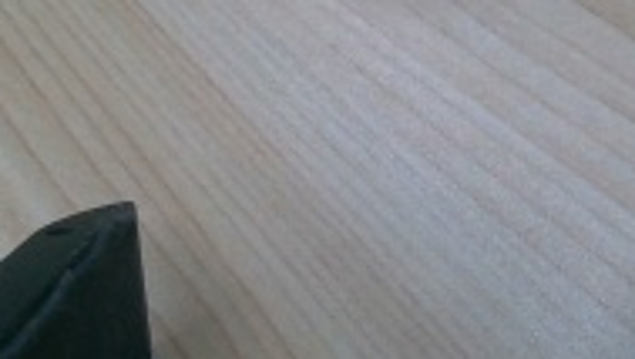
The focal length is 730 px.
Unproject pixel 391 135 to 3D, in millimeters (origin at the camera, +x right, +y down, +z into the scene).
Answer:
(12, -7, 117)

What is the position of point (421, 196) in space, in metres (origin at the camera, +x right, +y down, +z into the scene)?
(0.016, 0.003, 0.112)

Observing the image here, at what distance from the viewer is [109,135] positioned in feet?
0.398

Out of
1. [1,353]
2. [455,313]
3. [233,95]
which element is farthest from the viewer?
[233,95]

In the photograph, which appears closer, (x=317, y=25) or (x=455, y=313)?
(x=455, y=313)

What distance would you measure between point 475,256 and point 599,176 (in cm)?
2.4

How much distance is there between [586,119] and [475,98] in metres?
0.018

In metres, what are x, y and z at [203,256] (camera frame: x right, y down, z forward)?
(-0.017, 0.011, 0.110)

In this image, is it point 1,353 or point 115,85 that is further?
point 115,85

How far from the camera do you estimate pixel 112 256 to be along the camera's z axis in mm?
80

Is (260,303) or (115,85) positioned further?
(115,85)

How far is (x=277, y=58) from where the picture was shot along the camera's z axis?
12.6 cm

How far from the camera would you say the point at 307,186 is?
114 millimetres

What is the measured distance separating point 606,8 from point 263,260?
0.246 ft

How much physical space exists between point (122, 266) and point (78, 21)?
67 mm

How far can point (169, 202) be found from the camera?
4.51 inches

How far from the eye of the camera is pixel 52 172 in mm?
119

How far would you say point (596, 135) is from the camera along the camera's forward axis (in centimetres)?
11.4

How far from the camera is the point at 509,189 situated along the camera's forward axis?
4.36 inches

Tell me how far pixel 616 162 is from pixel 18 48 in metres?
0.103

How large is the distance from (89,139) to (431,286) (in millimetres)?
60

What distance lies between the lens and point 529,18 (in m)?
0.127

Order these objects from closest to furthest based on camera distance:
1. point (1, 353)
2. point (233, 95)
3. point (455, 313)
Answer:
point (1, 353) → point (455, 313) → point (233, 95)
